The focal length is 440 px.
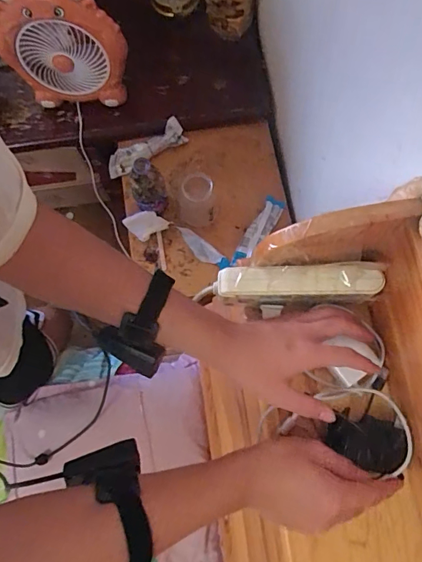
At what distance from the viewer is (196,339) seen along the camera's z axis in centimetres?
42.8

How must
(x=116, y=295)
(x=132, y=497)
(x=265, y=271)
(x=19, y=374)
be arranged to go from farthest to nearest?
1. (x=19, y=374)
2. (x=265, y=271)
3. (x=116, y=295)
4. (x=132, y=497)

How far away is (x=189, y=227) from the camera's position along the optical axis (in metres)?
0.97

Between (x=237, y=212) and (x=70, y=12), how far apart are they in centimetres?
49.3

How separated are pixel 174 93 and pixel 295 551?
0.93m

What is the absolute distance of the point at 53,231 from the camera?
15.94 inches

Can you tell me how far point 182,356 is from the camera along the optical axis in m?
0.91

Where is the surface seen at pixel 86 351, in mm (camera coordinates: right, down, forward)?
(-279, 159, 992)

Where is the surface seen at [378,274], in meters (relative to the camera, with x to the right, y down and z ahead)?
(0.175, -0.007, 0.458)

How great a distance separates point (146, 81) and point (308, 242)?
2.548 ft

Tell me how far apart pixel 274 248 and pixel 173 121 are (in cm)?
66.4

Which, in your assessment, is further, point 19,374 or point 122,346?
point 19,374

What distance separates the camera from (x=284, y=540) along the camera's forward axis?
48.7cm

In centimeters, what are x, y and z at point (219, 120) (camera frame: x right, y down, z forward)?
(2.1, -37.7, 102.2)

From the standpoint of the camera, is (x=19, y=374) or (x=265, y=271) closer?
(x=265, y=271)

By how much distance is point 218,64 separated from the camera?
102.3 centimetres

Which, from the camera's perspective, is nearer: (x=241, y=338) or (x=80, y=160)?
(x=241, y=338)

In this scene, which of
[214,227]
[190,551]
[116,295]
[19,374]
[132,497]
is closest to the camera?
[132,497]

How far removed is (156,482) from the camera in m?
0.39

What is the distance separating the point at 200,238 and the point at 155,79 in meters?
0.40

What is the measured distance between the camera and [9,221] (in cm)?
37.2

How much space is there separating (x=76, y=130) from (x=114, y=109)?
103mm

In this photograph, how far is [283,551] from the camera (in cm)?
48.7
